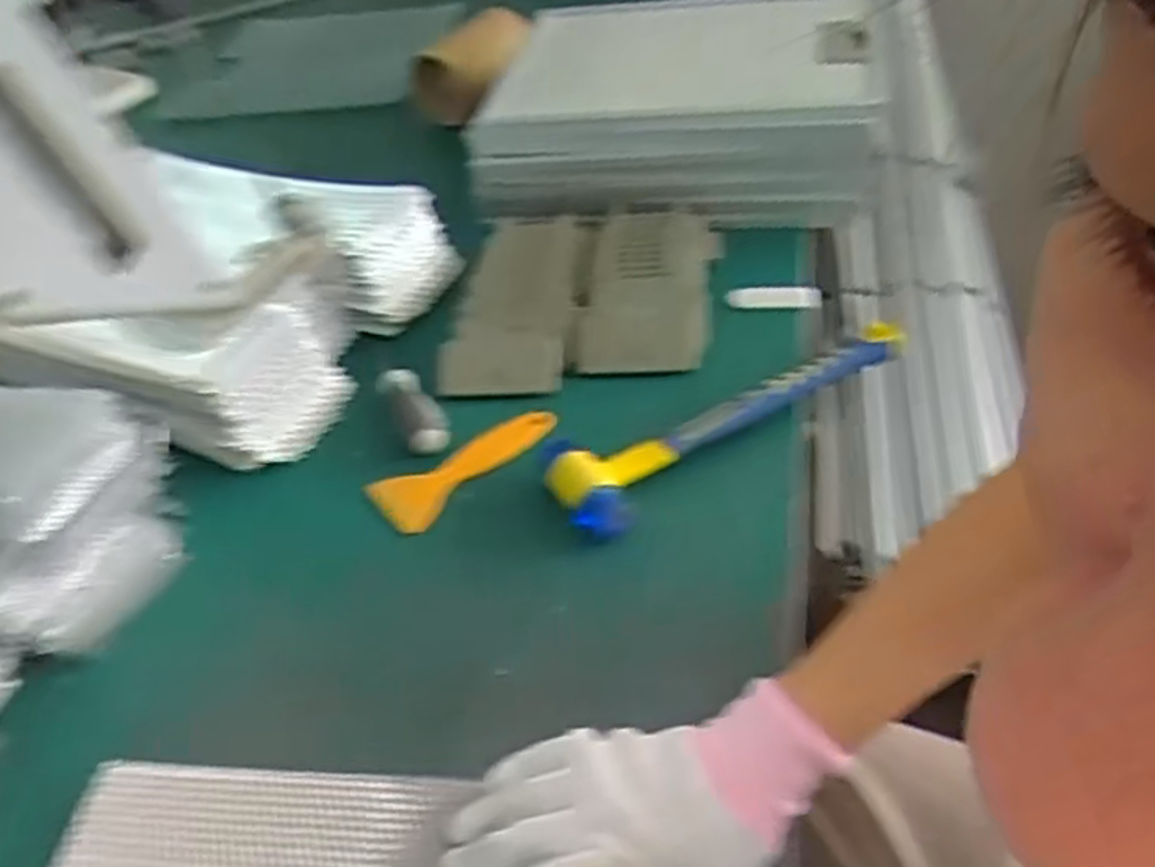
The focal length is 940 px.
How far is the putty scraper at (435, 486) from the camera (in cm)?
63.7
